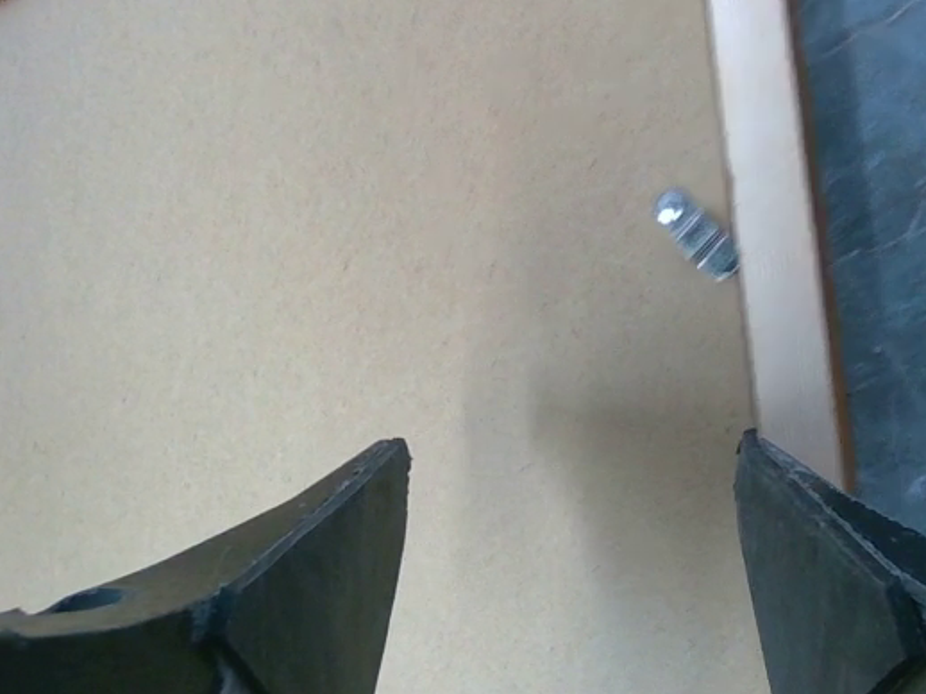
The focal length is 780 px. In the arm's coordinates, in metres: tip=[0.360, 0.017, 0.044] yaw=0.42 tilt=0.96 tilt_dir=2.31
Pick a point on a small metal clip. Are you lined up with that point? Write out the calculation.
Small metal clip: pixel (707, 244)
Where the gripper would land if lowered straight down: (635, 439)
Gap right in the picture ≈ 0.018 m
Gap up in the picture ≈ 0.045 m
Picture right, in the arm's axes = (cos(yaw), sin(yaw)) = (cos(0.42), sin(0.42)) = (0.913, 0.408)
Picture up, in the arm's axes = (-sin(yaw), cos(yaw)) = (-0.408, 0.913)
Move = gap right * picture right + gap up * picture up = 0.018 * (0.913, 0.408) + 0.045 * (-0.408, 0.913) = (-0.002, 0.048) m
New position = tip + move = (0.360, 0.017) + (-0.002, 0.048) = (0.358, 0.065) m
Distance to move = sqrt((-0.002)^2 + 0.048^2) = 0.048 m
Lined up (within 0.02 m)? 0.048 >= 0.02, so no
